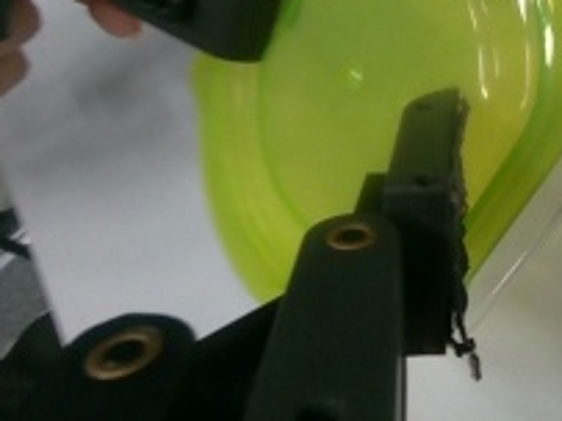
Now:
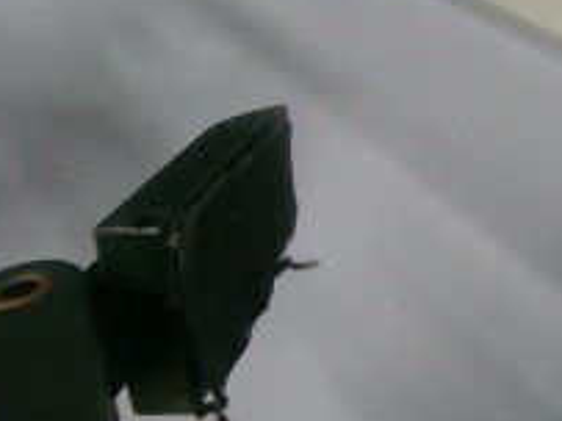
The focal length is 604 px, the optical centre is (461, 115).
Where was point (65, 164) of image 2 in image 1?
[171, 42]
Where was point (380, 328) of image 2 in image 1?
hidden
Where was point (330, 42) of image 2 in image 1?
out of view
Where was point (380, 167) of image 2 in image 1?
hidden
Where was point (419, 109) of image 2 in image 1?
out of view
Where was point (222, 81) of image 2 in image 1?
out of view
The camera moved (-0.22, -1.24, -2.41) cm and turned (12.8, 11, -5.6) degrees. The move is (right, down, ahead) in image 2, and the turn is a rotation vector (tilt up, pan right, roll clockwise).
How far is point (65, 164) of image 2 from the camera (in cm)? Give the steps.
In image 1: (171, 42)
Lens distortion: small
Corrected for the turn = (171, 42) rotated by (-12.8, -11, 5.6) degrees = (18, 140)
Disparity in x = 18 − 65 = -47 px
Pixels from centre = 18 − 461 = -443 px
Depth = (focal length × move right − pixels from centre × move ahead) / disparity = (604 × (-0.22) − (-443) × (-2.41)) / (-47) = (-132.88 − 1067.63) / (-47) = -1200.51 / (-47) = 25.5 cm
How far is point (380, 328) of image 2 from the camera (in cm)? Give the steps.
In image 1: hidden, so can't triangulate
Depth ≈ 19.3 cm
